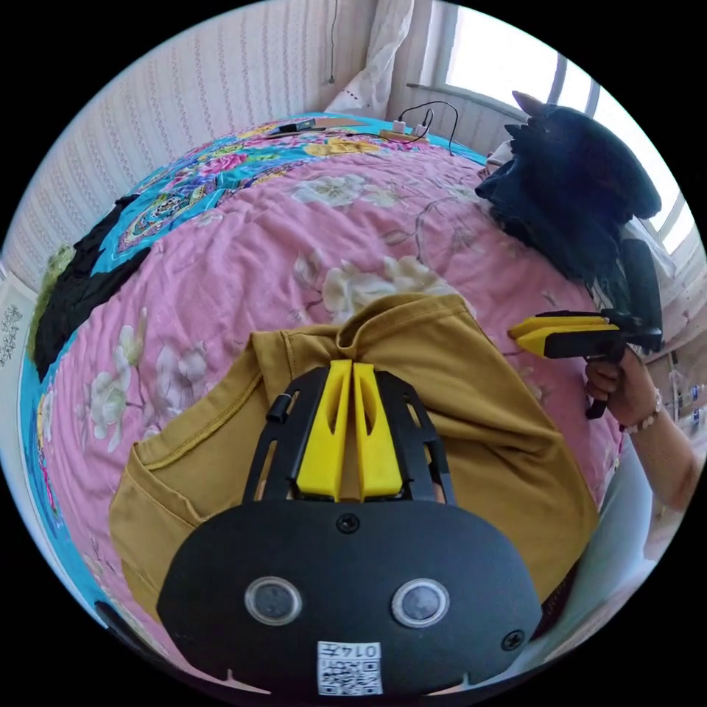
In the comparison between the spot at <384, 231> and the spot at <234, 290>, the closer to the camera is the spot at <234, 290>.
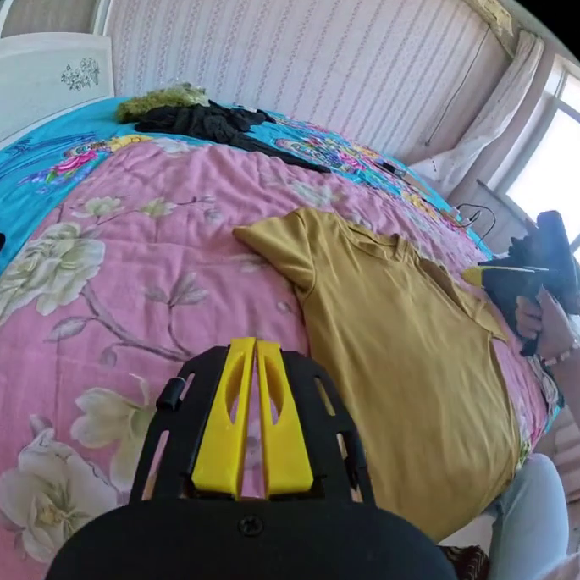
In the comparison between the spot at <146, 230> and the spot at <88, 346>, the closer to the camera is the spot at <88, 346>.
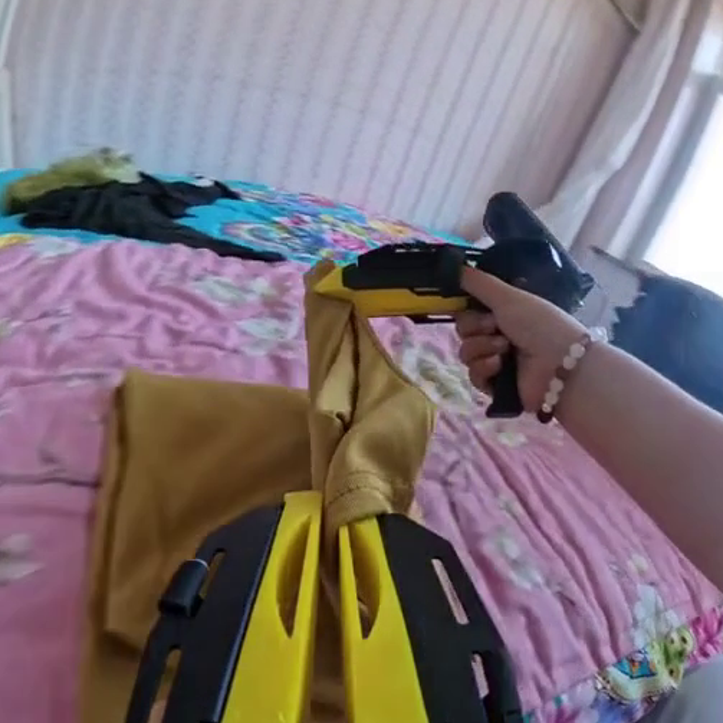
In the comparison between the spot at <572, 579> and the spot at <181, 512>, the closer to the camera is the spot at <181, 512>.
